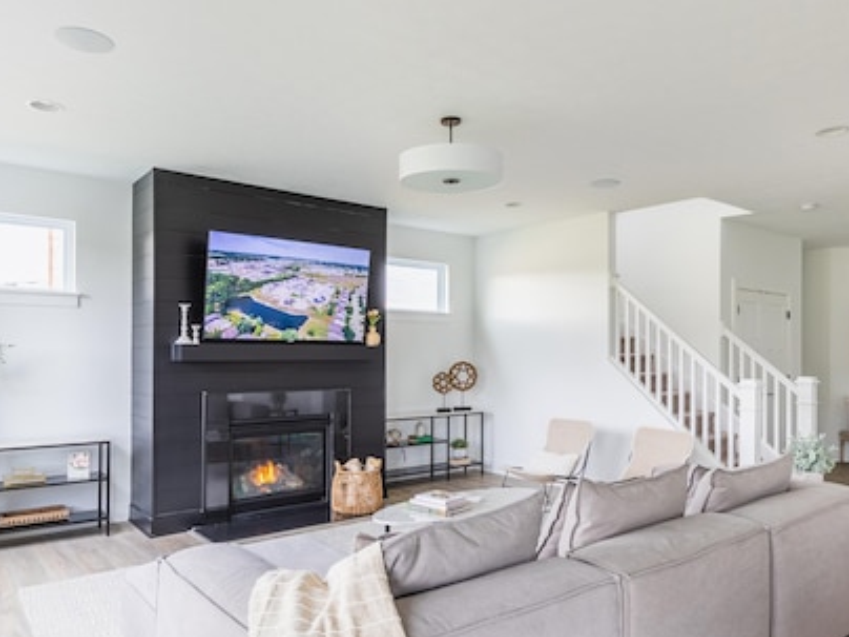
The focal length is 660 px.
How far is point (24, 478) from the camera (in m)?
4.63
